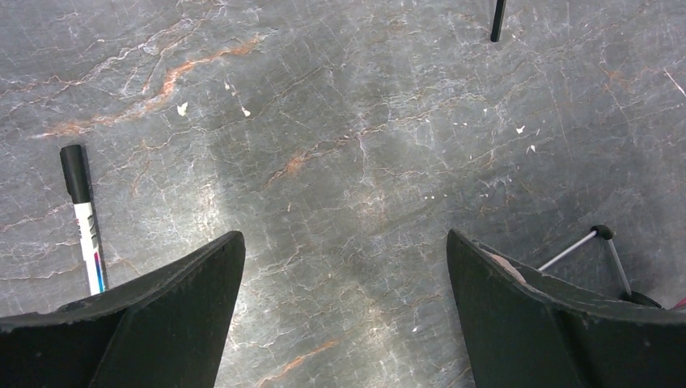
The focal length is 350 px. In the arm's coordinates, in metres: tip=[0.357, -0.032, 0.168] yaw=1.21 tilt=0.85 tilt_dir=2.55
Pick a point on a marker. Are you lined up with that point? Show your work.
Marker: at (69, 153)
Spot straight below the gripper: (298, 206)
Offset right in the image ≈ -0.162 m
Offset up in the image ≈ 0.044 m
Image right, in the arm's axes = (cos(yaw), sin(yaw)) = (cos(1.21), sin(1.21)) = (0.353, 0.936)
Image up, in the arm's axes = (-sin(yaw), cos(yaw)) = (-0.936, 0.353)
Move = offset right · image right + offset up · image up = -0.162 · (0.353, 0.936) + 0.044 · (-0.936, 0.353) = (-0.098, -0.136) m
New position = tip + move = (0.357, -0.032) + (-0.098, -0.136) = (0.259, -0.168) m
Distance to move = √((-0.098)² + (-0.136)²) = 0.168 m
Lined up (within 0.02 m)? 0.168 ≥ 0.02, so no
